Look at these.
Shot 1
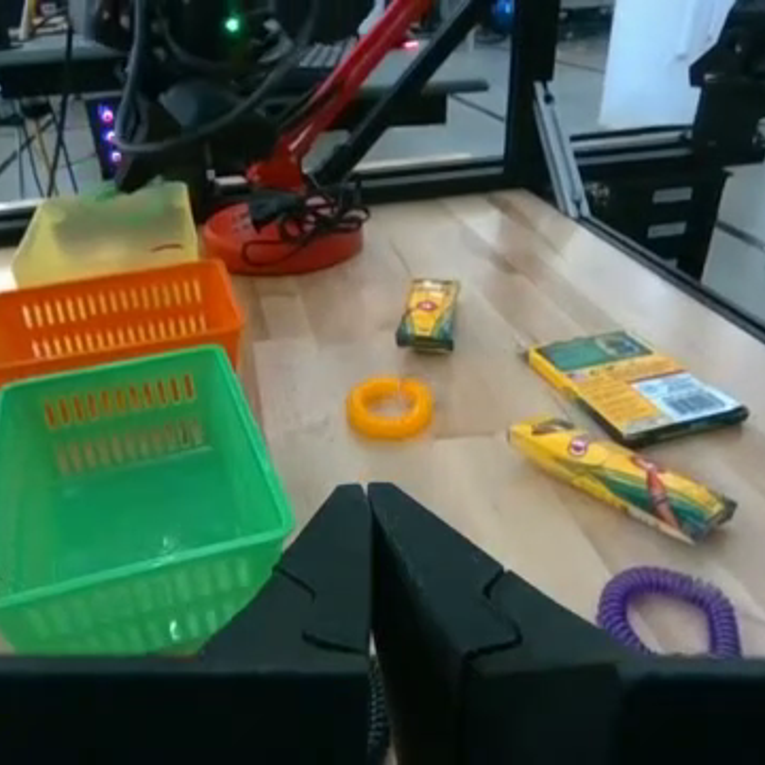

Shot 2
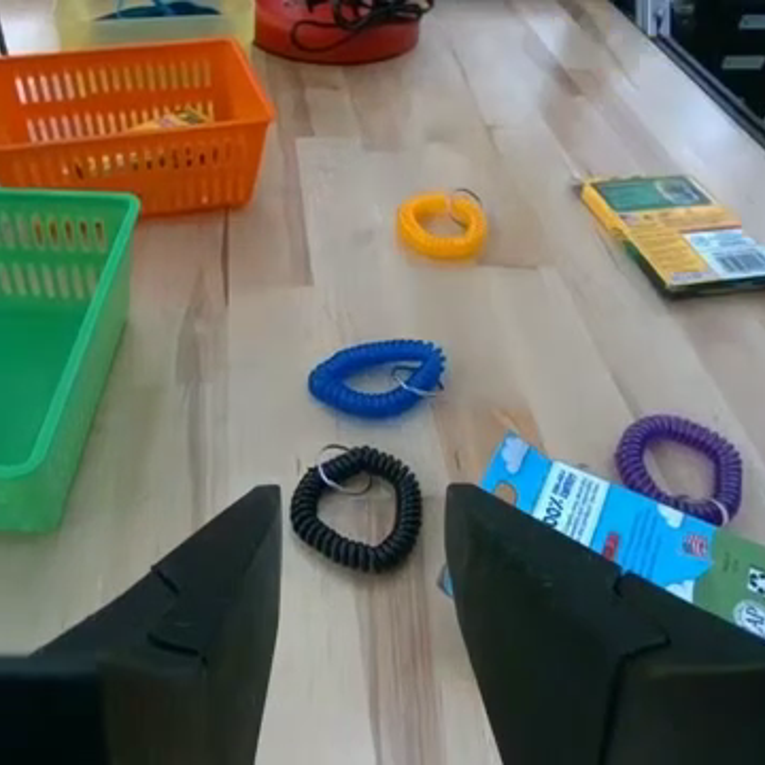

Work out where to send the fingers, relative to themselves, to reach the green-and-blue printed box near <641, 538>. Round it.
right 4 inches, then down 3 inches, then forward 4 inches
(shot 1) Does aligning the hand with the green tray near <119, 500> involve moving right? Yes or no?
no
